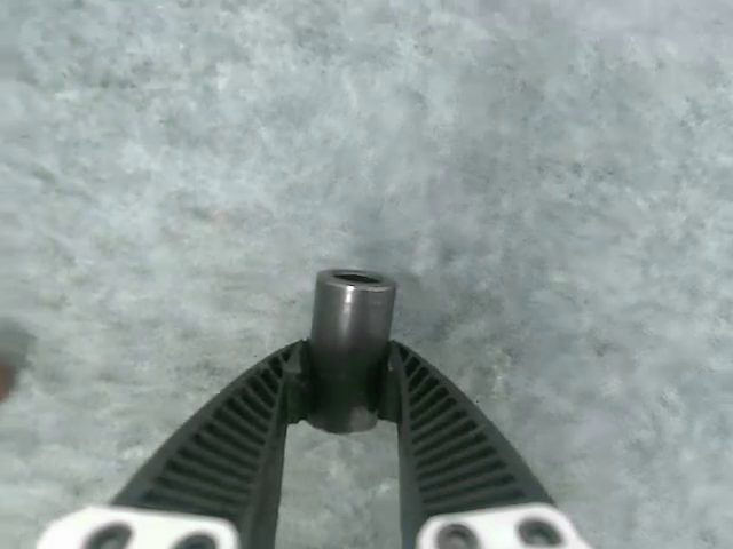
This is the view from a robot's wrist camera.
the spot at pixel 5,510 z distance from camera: 14cm.
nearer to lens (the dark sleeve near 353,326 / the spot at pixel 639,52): The dark sleeve near 353,326.
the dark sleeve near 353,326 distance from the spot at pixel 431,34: 10cm.
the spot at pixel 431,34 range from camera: 16cm.
